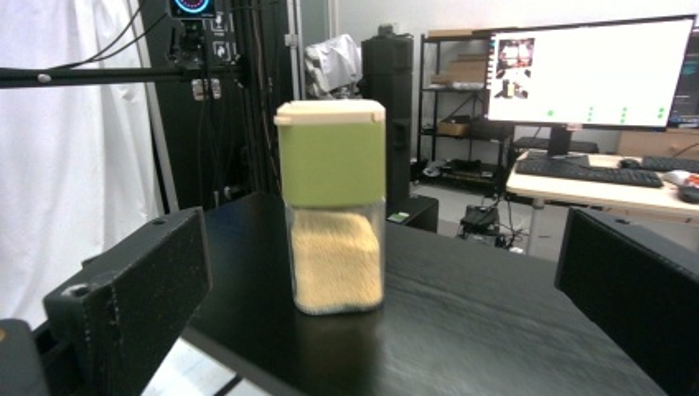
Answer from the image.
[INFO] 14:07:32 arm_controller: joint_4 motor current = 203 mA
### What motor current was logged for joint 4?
The logged motor current for joint 4 was 203 mA.

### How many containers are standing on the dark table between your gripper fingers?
There is one container on the table.

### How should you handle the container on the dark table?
Grip it gently by its sides and keep it upright so that nothing spills out.

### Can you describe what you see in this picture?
A clear container with a green upper part and pale yellow contents stands on a dark table between two black gripper fingers, with a desk, a lit screen, a keyboard and shelves in the background.

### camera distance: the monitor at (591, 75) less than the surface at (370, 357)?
No.

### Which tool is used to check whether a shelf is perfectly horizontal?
A spirit level

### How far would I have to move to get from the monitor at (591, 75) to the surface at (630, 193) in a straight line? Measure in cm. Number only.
45.0

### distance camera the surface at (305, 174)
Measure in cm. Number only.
19.6

